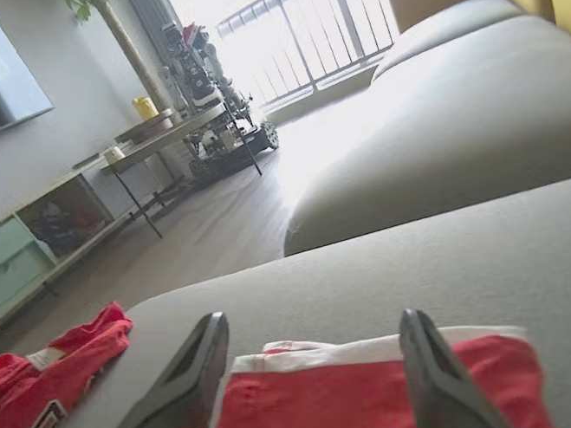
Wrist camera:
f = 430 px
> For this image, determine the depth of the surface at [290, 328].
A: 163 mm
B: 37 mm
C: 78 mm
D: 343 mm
D
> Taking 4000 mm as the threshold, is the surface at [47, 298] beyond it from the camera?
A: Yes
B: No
B
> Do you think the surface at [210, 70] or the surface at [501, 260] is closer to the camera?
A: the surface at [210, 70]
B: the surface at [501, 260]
B
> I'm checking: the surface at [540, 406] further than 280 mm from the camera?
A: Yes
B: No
B
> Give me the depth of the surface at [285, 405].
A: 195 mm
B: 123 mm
A
